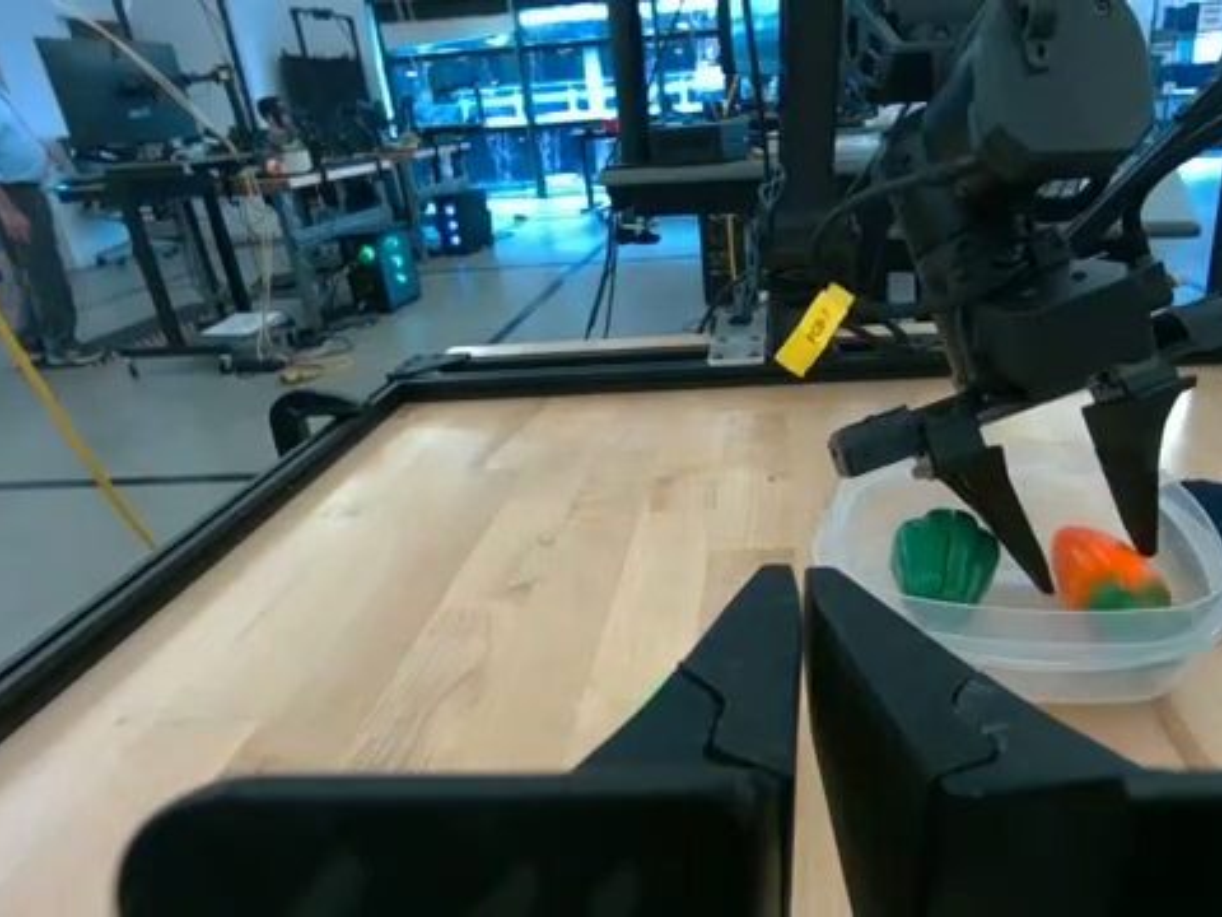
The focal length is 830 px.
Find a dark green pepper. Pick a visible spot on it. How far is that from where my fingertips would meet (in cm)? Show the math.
Where the fingertips would meet: pixel (806, 609), depth ≈ 11.0 cm
Dark green pepper: pixel (945, 551), depth ≈ 37.1 cm
Ahead = object depth - fingertip depth = 37.1 - 11.0 = 26.1 cm
Right of the fingertips ≈ 8.7 cm
Down from the fingertips ≈ 2.0 cm
Straight-line distance = √(ahead² + right² + down²) = √(26.1² + 8.7² + 2.0²) = 27.6 cm
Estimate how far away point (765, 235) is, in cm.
66.3
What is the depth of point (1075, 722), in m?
0.323
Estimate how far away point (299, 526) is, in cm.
53.6
